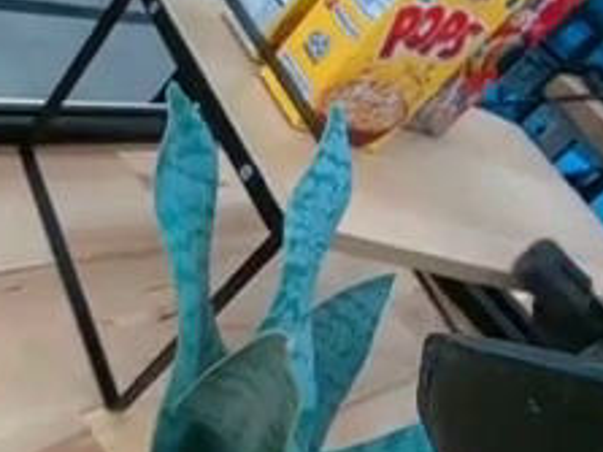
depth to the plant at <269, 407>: 19.0 cm
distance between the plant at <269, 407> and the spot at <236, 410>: 2.1 cm
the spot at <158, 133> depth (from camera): 67.7 cm
